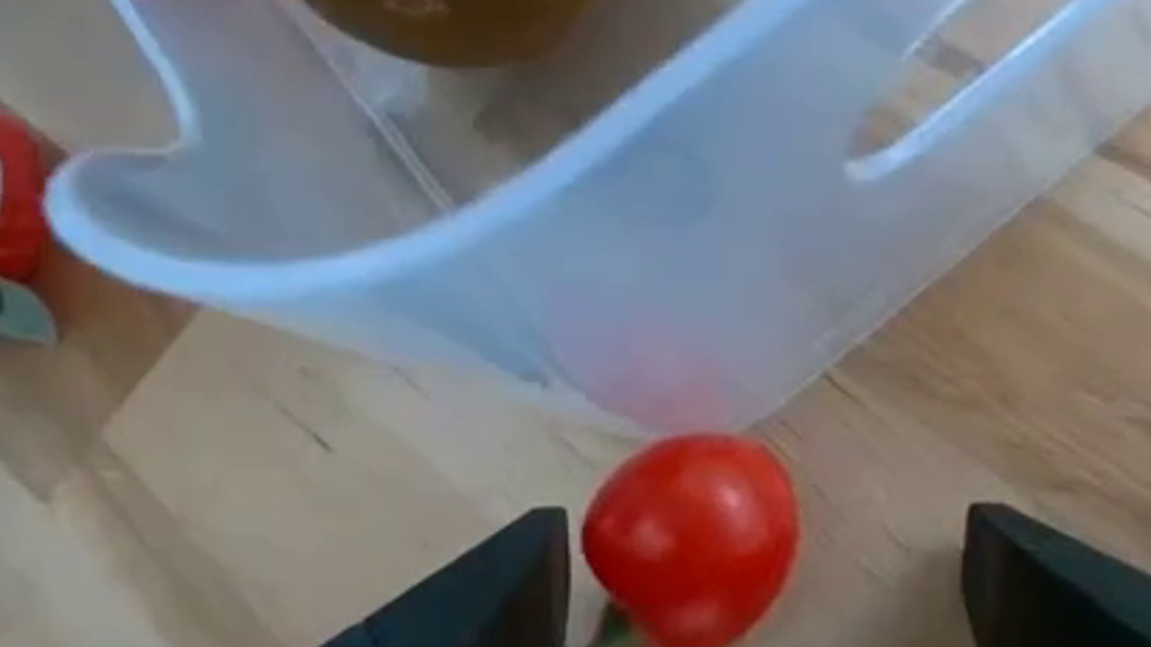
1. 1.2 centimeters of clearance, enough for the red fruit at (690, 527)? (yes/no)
no
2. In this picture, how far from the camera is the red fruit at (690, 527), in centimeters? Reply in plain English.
From where the picture was taken, the red fruit at (690, 527) is about 10 centimeters away.
